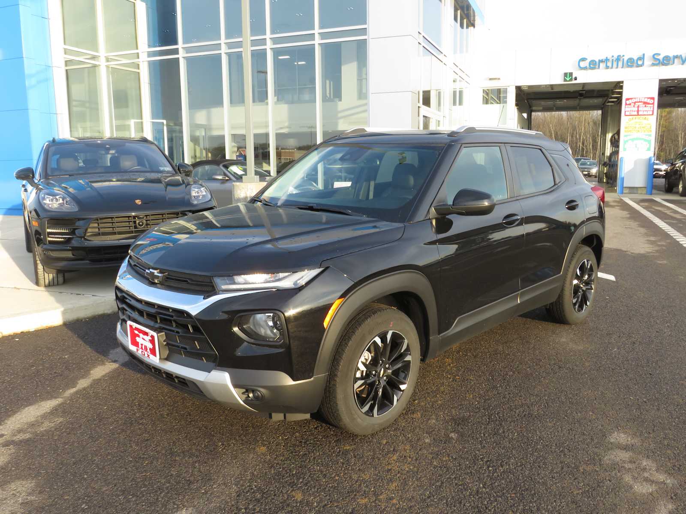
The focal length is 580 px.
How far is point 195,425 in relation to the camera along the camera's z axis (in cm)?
326

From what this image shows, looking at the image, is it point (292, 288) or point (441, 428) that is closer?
point (292, 288)

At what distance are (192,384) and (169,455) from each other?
46 centimetres

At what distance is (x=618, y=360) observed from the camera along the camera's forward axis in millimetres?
4285

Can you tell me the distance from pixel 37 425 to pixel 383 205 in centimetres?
237

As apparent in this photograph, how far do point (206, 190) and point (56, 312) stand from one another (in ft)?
7.25

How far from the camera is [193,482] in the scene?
2.72 metres

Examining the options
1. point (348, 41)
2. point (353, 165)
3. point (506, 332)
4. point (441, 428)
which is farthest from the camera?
point (348, 41)

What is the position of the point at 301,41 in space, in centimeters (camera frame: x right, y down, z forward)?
(-109, -560, 1498)

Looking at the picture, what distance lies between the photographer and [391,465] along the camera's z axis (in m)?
2.88

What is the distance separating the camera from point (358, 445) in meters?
3.07

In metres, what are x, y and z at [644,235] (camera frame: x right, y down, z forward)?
(5.83, -0.41, 11.14)

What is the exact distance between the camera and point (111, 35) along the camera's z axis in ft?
55.2

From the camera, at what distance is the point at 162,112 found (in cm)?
1692

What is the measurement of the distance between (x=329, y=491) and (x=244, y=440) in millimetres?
670

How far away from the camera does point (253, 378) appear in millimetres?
2664

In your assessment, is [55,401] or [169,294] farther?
[55,401]

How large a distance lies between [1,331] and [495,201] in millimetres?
4186

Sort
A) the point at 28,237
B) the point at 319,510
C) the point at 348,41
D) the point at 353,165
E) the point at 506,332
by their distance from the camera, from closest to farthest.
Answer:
the point at 319,510
the point at 353,165
the point at 506,332
the point at 28,237
the point at 348,41

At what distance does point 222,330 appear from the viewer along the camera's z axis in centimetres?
266

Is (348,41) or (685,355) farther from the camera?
(348,41)

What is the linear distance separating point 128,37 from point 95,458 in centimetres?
1657

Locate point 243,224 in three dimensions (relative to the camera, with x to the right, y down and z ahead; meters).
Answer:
(-0.58, -0.19, 3.38)
